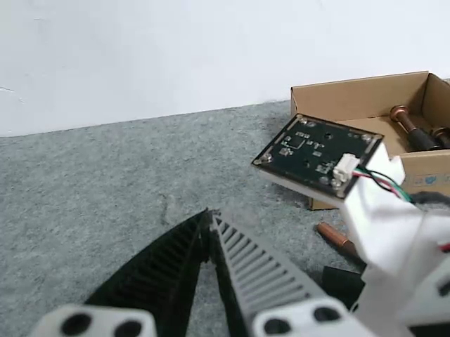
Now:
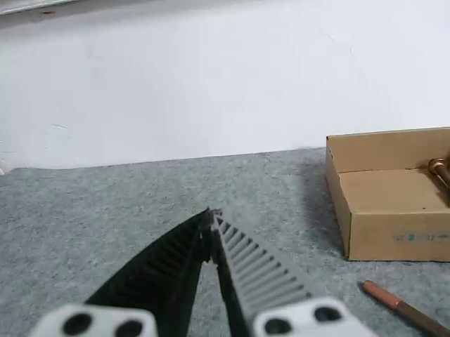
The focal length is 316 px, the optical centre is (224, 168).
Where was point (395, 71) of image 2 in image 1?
[359, 16]
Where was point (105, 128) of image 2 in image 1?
[57, 89]
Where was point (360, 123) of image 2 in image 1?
[325, 72]
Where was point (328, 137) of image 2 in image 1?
[292, 88]
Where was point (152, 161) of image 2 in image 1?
[113, 122]
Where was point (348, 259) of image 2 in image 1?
[311, 209]
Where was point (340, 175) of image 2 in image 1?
hidden
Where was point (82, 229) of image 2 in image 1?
[41, 197]
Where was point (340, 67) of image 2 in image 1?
[304, 12]
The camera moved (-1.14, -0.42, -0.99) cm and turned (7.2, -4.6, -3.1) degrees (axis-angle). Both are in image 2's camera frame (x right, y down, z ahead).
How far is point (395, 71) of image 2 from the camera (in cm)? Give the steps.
Same point in image 1: (359, 16)
Lens distortion: small
With the camera's turn undone = (359, 16) rotated by (-7.2, 4.6, 3.1) degrees = (389, 66)
Disparity in x = 389 - 395 = -6 px, too small to triangulate
Depth ≈ 41.1 cm
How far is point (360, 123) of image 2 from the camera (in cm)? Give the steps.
Same point in image 1: (325, 72)
Lens distortion: small
With the camera's turn undone = (325, 72) rotated by (-7.2, 4.6, 3.1) degrees = (354, 118)
Disparity in x = 354 - 360 = -6 px, too small to triangulate
Depth ≈ 44.9 cm
